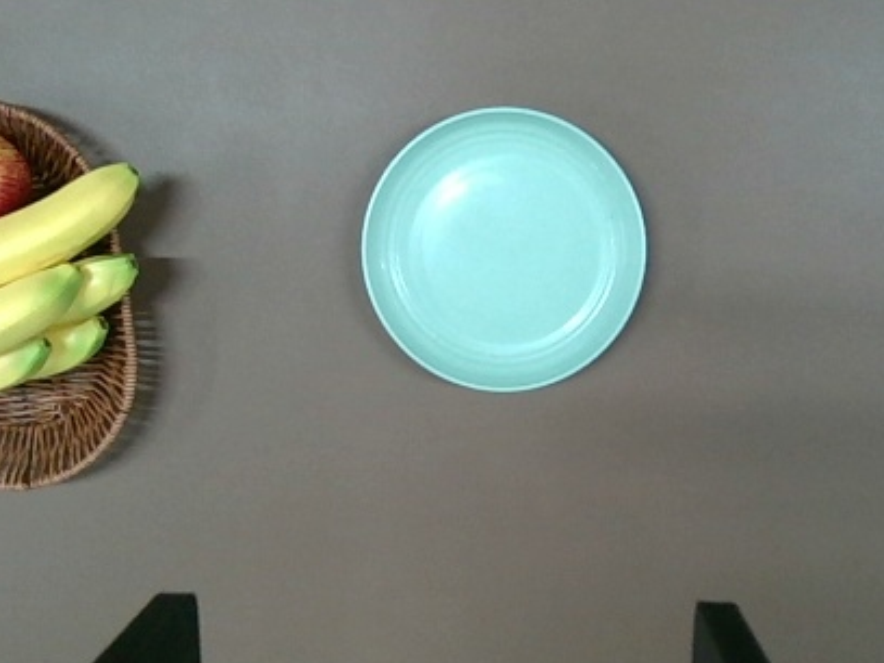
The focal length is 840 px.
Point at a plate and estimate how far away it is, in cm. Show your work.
Pixel: (505, 248)
Edges: (362, 249), (646, 249)
Size in the image = 646 - 362 = 284 px
True size: about 19.9 cm
Distance = focal length * true size / size in the image = 840 * 19.9 / 284 = 58.9 cm
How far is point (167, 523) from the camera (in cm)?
64.2
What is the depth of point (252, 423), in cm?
62.9
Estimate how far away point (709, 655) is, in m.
0.14
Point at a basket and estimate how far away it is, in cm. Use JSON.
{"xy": [7, 443], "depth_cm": 61.8}
